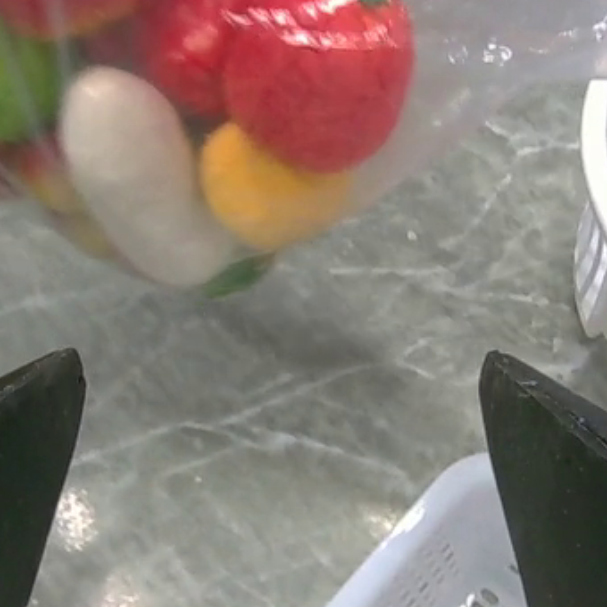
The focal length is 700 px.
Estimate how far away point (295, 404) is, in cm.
47.3
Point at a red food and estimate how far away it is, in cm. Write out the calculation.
Pixel: (318, 68)
Edge pixels: (237, 32), (401, 102)
Size in pixels = sqrt((401 - 237)^2 + (102 - 32)^2) = 178 px
Physical size ≈ 6.3 cm
Depth = focal length * physical size / size in pixels = 700 * 6.3 / 178 = 24.8 cm
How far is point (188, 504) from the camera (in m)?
0.45
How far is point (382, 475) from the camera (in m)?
0.44
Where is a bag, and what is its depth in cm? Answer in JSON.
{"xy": [200, 56], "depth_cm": 26.0}
